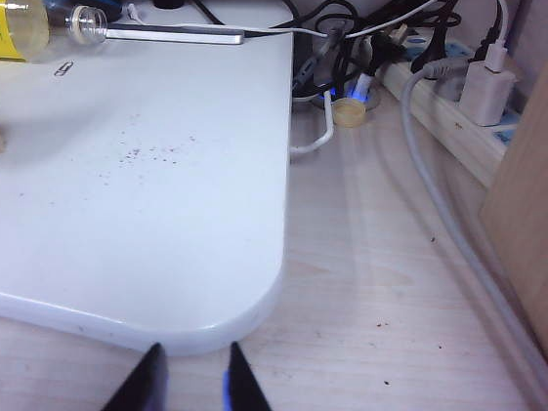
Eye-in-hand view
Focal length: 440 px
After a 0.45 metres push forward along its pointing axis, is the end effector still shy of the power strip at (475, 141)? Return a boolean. false
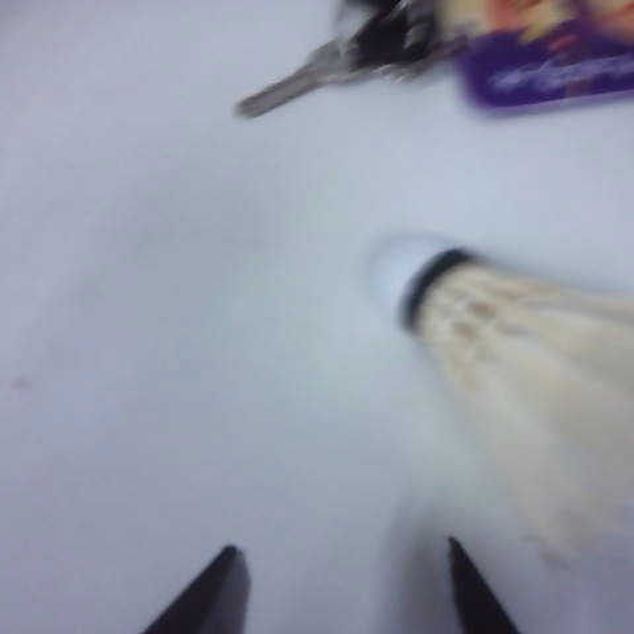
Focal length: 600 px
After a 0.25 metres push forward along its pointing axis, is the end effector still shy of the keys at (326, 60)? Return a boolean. false
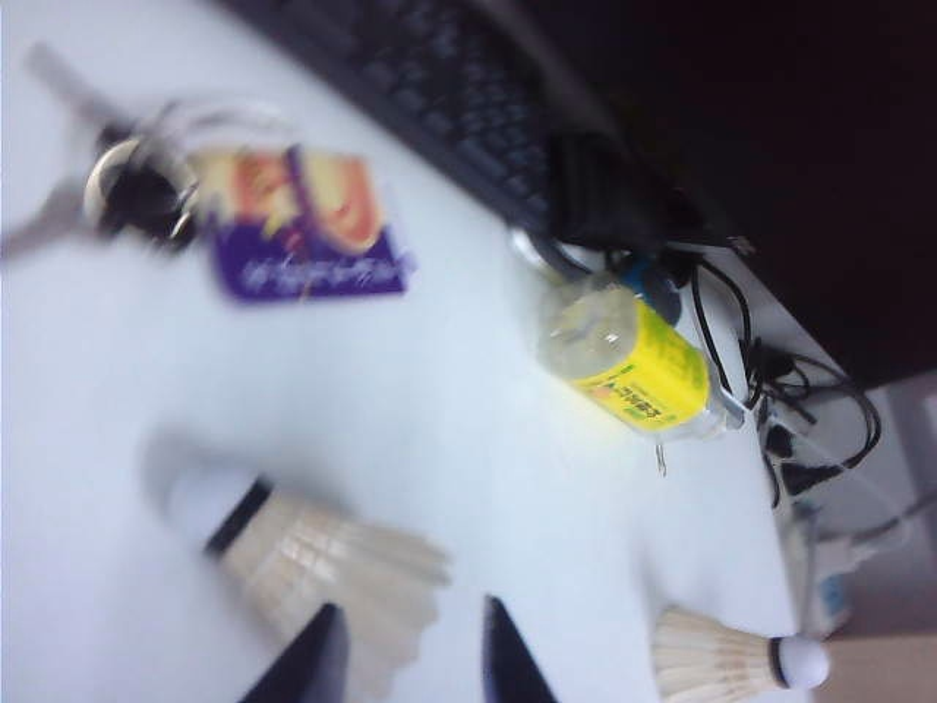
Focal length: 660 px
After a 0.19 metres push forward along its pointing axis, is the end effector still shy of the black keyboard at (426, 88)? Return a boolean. true
